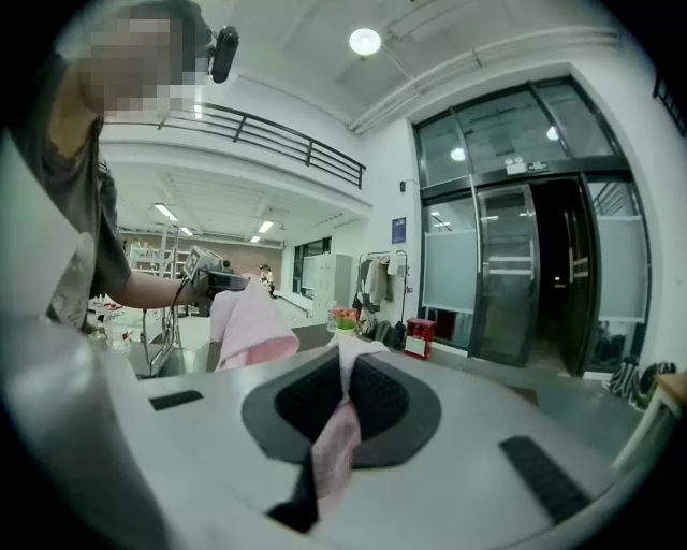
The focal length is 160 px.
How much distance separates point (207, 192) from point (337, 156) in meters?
2.818

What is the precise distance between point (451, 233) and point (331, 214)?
2.822 metres

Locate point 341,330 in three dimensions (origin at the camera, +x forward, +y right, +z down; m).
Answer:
(0.832, -0.020, 0.328)

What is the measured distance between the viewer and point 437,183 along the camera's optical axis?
2.524 m

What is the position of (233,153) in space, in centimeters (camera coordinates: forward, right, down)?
(163.1, -150.0, -154.9)

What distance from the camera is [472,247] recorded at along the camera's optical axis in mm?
2032

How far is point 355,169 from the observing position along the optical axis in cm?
335.0

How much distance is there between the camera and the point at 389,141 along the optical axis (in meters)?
2.920

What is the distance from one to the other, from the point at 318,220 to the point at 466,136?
3.978 m

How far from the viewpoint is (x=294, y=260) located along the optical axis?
6698 millimetres

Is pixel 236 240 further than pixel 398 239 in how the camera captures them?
Yes

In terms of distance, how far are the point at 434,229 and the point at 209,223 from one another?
656.3 centimetres

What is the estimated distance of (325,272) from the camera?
3.706m

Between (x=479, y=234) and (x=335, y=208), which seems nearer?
(x=479, y=234)

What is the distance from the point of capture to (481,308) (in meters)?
1.845

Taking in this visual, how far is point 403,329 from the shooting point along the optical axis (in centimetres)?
231.4

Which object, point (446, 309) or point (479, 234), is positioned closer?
point (479, 234)
